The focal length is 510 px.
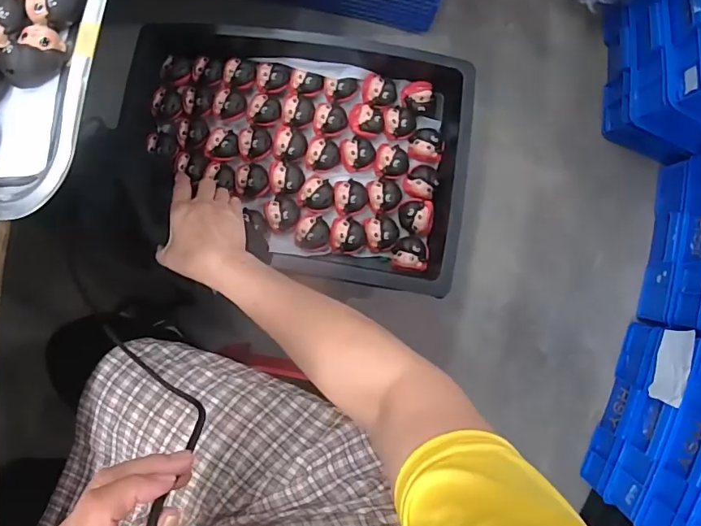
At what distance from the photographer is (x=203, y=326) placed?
1.067 m

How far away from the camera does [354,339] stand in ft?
1.264

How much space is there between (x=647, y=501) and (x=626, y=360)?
35.9cm

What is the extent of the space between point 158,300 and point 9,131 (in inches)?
32.95

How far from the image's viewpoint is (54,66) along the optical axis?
25.9 centimetres

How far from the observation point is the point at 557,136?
1111 mm

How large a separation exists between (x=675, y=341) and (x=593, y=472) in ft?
1.261

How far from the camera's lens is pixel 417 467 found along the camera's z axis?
0.276m

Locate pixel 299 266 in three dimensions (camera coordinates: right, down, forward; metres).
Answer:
(-0.070, 0.005, 0.689)

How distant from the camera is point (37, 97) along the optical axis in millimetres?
269

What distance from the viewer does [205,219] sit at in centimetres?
50.5

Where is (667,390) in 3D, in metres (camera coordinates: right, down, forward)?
(0.652, 0.230, 0.847)

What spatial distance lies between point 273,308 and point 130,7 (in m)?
1.109

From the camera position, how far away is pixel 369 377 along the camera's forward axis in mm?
372

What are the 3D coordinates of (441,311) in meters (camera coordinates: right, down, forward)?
(0.189, 0.097, 1.025)

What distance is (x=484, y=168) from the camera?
1.088m
